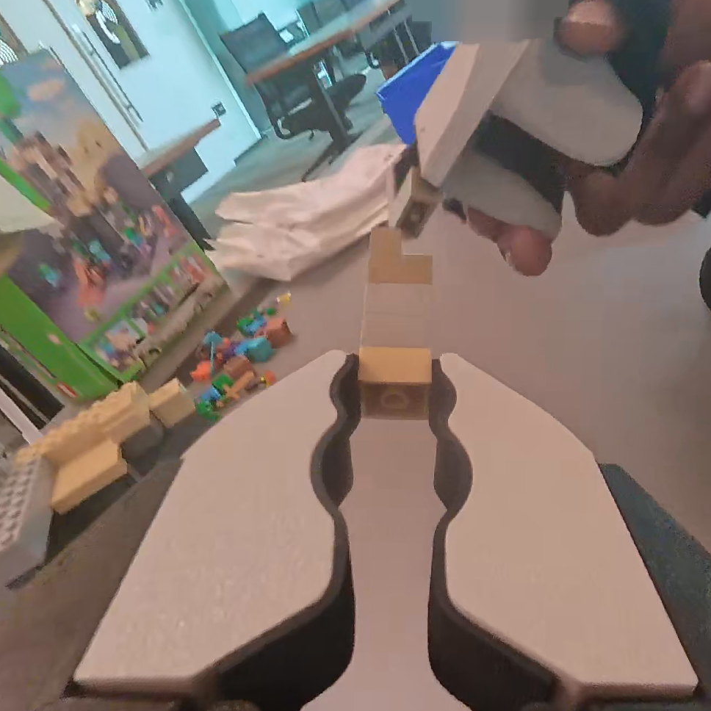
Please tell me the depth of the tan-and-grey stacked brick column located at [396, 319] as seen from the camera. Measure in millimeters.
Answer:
137 mm.
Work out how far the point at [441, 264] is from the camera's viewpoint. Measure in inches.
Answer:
18.5 in.
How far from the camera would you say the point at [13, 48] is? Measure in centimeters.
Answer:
485.4 cm.
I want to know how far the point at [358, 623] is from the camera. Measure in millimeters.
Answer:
234 mm.
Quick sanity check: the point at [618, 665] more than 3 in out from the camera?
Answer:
No.
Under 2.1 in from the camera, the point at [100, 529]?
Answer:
No.
